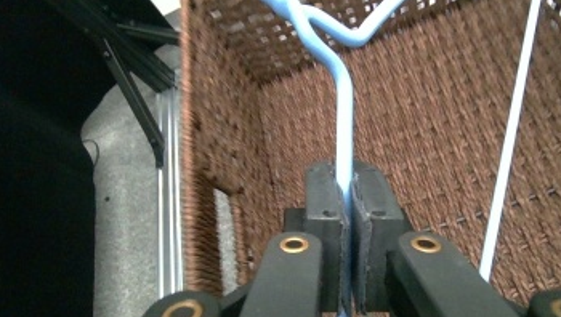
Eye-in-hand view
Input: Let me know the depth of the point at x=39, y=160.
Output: Approximately 110.6 centimetres
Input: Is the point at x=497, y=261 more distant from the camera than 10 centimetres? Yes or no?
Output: Yes
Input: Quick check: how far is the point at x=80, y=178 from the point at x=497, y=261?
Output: Approximately 131.6 centimetres
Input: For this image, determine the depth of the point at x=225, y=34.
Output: Approximately 29.4 centimetres
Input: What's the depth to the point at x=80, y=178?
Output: Approximately 123.9 centimetres
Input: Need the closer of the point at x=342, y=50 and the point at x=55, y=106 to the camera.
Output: The point at x=342, y=50
